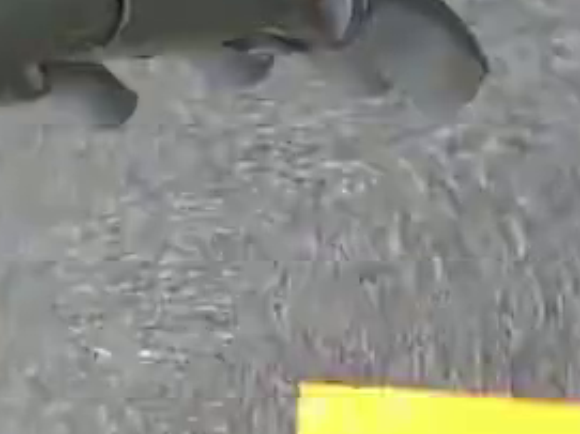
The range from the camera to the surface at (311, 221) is 664 millimeters.
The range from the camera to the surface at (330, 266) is 650 millimeters.
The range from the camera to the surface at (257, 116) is 700 millimeters.
